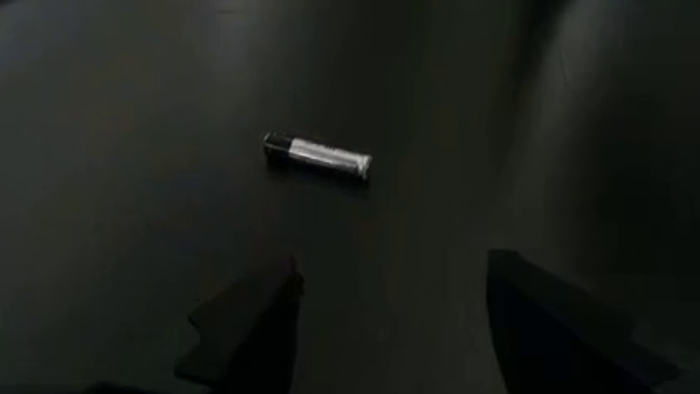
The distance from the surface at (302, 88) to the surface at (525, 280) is 19cm.
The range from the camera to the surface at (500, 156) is 22cm.
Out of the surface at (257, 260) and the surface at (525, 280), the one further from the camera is the surface at (257, 260).
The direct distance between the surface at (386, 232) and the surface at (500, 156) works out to 6cm.
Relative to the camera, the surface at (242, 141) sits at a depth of 23cm.
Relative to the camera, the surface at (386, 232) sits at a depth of 20cm.
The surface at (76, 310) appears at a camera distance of 17cm.
